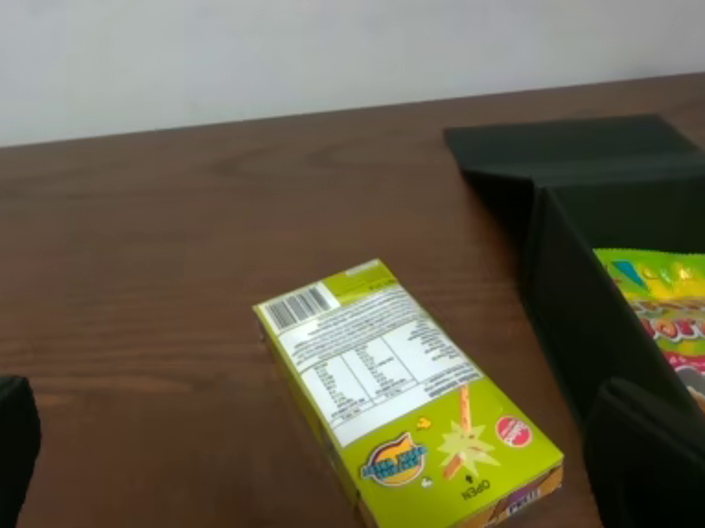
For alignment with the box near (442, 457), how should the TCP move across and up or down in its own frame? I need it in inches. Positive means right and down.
[2.2, 5.1]
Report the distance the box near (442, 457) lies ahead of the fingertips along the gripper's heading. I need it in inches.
3.9
